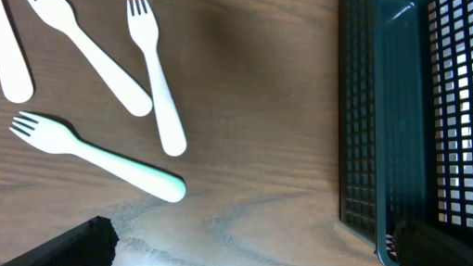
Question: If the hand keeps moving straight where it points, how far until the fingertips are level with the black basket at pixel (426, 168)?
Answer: 20.4cm

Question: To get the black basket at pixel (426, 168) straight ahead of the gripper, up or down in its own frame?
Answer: down

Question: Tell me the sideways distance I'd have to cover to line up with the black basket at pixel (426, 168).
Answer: 19.0cm to the right

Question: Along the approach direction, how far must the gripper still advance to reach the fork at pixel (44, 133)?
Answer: 15.5cm

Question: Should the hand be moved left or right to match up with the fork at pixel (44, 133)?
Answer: left

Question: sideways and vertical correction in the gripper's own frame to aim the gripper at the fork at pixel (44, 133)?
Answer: 17.6cm to the left and 4.3cm down

